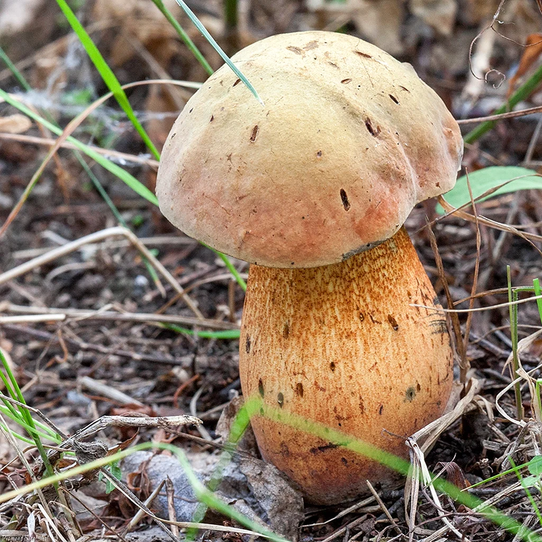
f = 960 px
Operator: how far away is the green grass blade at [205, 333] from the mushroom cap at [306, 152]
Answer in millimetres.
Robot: They're about 118 mm apart.
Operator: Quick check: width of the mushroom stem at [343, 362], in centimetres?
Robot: I'd estimate 6.2 cm.
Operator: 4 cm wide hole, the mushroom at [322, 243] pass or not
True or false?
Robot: False.
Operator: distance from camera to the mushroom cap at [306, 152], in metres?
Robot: I'd say 0.245 m.
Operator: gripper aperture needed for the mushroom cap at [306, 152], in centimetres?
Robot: About 8.0 cm.
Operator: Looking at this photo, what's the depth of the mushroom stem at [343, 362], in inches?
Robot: Looks like 10.7 in.
